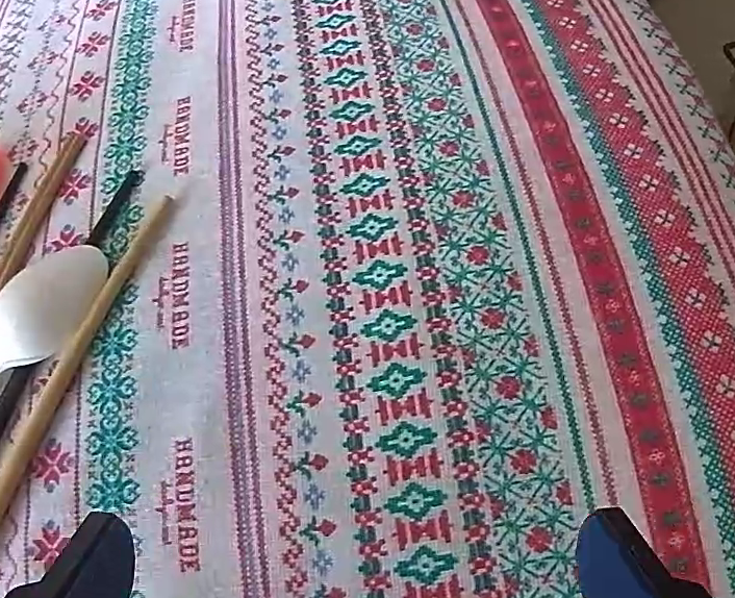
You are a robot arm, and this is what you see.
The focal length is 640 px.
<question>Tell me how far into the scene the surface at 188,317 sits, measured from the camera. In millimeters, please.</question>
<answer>203mm</answer>
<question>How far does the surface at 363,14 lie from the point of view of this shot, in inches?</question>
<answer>10.0in</answer>
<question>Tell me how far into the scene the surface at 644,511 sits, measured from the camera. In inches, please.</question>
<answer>6.1in</answer>
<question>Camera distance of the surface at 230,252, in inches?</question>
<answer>8.3in</answer>
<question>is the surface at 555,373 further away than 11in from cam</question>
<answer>Nope</answer>
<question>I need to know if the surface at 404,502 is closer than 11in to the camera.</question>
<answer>Yep</answer>
